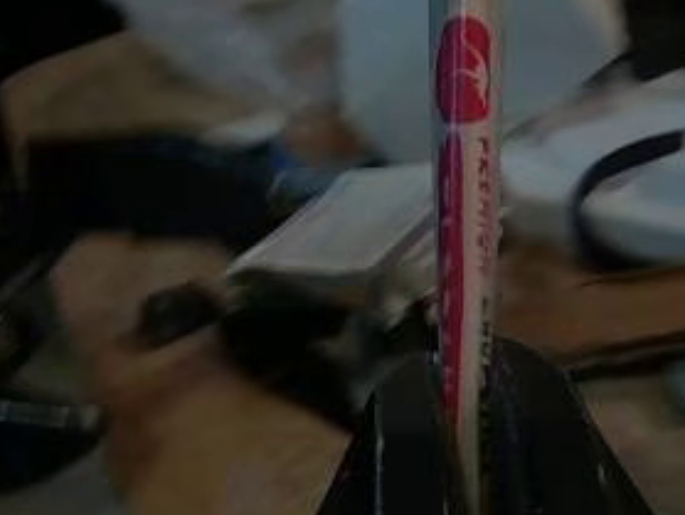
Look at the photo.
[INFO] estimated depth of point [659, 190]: 0.323 m
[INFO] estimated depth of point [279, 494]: 0.281 m
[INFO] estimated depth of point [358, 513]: 0.078 m
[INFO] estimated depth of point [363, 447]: 0.086 m
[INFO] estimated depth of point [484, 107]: 0.093 m
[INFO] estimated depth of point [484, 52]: 0.092 m
